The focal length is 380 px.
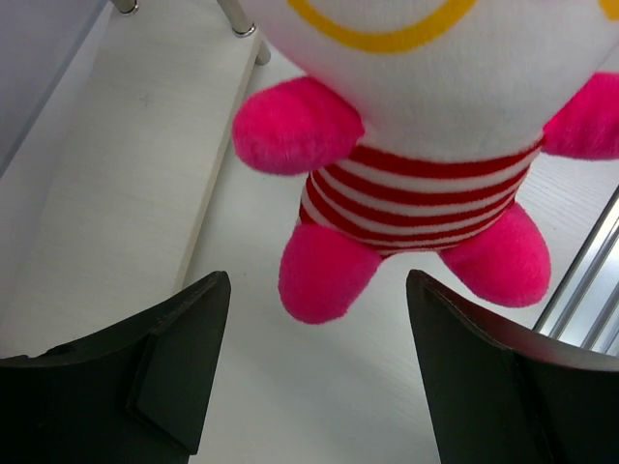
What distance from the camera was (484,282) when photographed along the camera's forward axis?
6.18 inches

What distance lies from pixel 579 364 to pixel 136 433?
0.274 ft

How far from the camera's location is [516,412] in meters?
0.067

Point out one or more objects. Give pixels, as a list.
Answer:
- metal leg (242, 19)

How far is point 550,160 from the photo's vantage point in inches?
15.93

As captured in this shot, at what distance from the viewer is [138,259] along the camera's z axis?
1.370 feet

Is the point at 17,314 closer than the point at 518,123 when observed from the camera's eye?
No

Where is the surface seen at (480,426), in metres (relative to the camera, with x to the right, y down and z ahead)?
(0.037, 0.043, 0.083)

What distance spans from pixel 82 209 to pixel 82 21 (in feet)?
1.023

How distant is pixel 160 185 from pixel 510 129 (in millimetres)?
397

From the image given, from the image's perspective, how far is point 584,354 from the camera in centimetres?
7.1

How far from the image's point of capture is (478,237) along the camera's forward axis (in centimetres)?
15.2

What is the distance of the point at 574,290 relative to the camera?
1.265 ft

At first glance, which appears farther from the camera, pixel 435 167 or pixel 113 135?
pixel 113 135

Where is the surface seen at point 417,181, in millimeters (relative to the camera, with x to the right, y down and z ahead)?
(31, -16, 115)

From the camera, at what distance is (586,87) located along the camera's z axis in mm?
110

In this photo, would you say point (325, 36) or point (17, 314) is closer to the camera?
point (325, 36)

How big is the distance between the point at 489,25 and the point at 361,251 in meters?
0.090
